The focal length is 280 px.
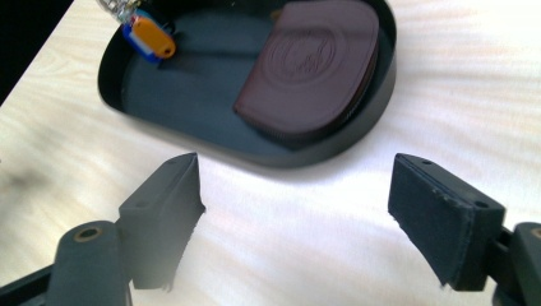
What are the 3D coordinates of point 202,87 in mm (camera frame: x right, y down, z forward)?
(-63, -61, 259)

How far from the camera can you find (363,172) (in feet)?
0.575

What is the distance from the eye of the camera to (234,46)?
0.856 feet

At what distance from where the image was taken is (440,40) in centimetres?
18.6

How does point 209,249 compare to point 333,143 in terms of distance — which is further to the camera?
point 209,249

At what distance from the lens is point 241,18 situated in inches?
10.65

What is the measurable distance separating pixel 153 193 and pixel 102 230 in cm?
1.4

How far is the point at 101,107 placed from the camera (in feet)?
1.045

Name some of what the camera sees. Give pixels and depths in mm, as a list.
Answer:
- tray (375,117): 178 mm
- brown wallet (311,68): 184 mm

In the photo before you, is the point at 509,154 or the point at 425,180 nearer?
the point at 425,180

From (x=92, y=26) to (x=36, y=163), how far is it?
214 mm

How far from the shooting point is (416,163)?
0.286 feet

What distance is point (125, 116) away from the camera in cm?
29.3

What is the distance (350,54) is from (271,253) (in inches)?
5.40

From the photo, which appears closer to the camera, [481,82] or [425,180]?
[425,180]

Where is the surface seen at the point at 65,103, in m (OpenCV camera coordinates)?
(-0.264, -0.063, 0.356)

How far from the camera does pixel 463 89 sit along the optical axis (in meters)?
0.169

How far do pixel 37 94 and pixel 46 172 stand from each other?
155 millimetres
